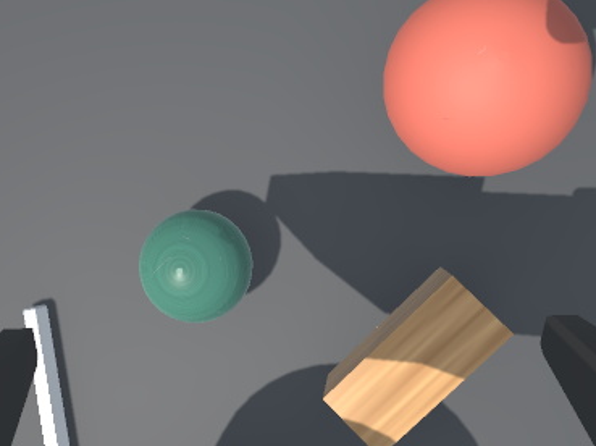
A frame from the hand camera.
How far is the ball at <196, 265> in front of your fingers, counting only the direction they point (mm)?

55 millimeters

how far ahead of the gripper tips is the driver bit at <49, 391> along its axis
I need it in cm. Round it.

7 centimeters

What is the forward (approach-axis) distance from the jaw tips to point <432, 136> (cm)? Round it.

5 centimeters

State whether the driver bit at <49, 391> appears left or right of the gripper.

left

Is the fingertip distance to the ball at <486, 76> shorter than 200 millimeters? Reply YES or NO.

YES

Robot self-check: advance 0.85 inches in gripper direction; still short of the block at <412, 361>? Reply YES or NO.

YES

